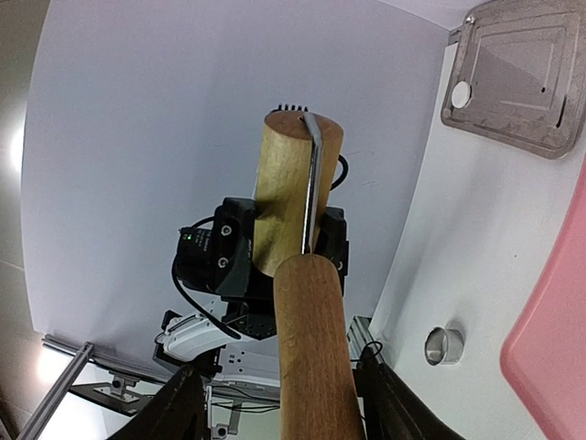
### Checking: how far is the point at (81, 312) from the point at (38, 261)? (in centimetres) Round it.
approximately 19 centimeters

### How much distance separates the camera from the point at (81, 312)? (in centimetres) Round it.
approximately 73 centimeters

### The point at (315, 345) and the point at (139, 273): how much farther off is the second one? (in centimetres) Round it.
approximately 60 centimeters

